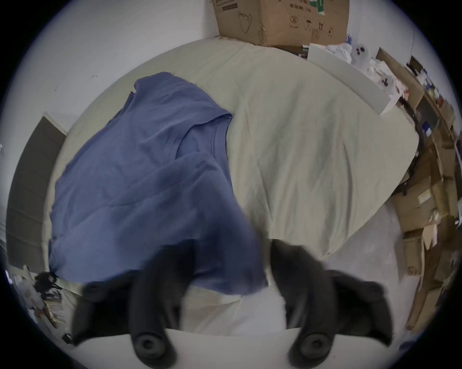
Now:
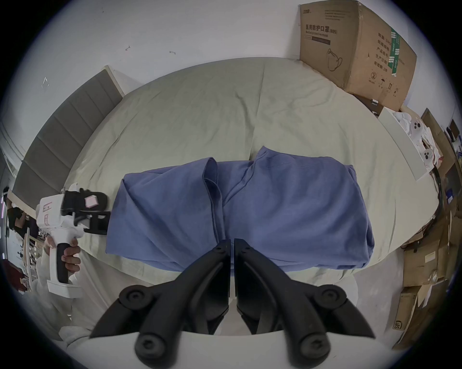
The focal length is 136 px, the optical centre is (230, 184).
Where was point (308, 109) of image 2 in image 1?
[198, 79]
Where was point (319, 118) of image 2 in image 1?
[211, 81]
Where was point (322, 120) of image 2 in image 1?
[213, 83]
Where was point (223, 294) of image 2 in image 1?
on the gripper
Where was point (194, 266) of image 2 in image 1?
on the gripper
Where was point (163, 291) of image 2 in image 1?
on the gripper
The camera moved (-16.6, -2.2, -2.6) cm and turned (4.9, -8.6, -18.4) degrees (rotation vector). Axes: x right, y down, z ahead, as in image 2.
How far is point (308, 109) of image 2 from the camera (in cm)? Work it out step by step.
Same point in image 1: (198, 79)
Lens distortion: too large to triangulate
Depth by eye ≈ 29.4 cm
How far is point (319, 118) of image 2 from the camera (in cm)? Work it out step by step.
Same point in image 1: (211, 81)
Lens distortion: too large to triangulate
Depth by eye ≈ 27.5 cm
